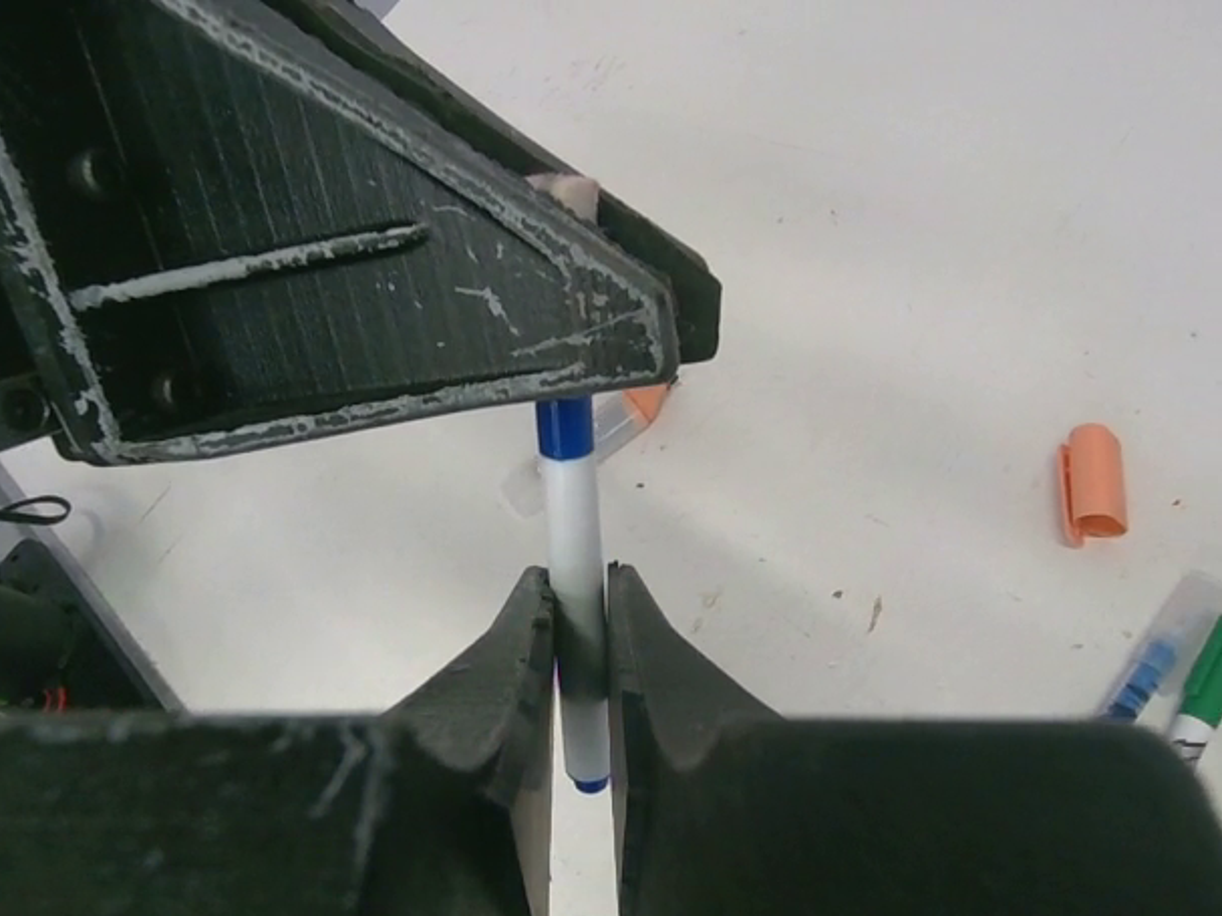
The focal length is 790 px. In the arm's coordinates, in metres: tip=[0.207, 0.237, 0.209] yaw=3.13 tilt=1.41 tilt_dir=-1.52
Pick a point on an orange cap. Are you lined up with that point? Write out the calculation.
Orange cap: pixel (1094, 492)
Where the gripper would land if lowered vertically: (585, 581)
Gap right in the image ≈ 0.134 m
Gap up in the image ≈ 0.082 m
Image right, in the arm's axes = (cos(yaw), sin(yaw)) = (cos(3.13), sin(3.13)) = (-1.000, 0.012)
Image up, in the arm's axes = (-sin(yaw), cos(yaw)) = (-0.012, -1.000)
Move = gap right × image right + gap up × image up = 0.134 × (-1.000, 0.012) + 0.082 × (-0.012, -1.000) = (-0.135, -0.080) m
Target = tip + move = (0.207, 0.237) + (-0.135, -0.080) = (0.072, 0.157) m
Length of the move = √((-0.135)² + (-0.080)²) = 0.157 m
Lined up (within 0.02 m)? 0.157 ≥ 0.02, so no
